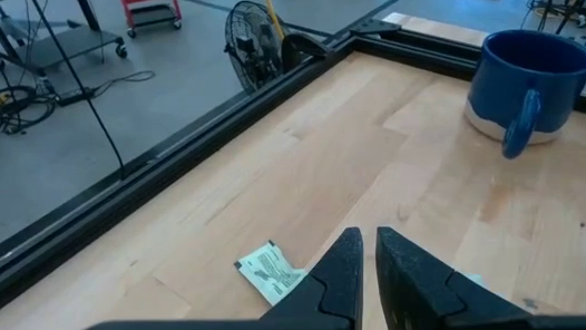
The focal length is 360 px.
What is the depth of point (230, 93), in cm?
213.8
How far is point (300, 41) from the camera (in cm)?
50.4
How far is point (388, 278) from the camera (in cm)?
9.1
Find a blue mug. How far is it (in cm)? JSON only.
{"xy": [541, 54], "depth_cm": 38.7}
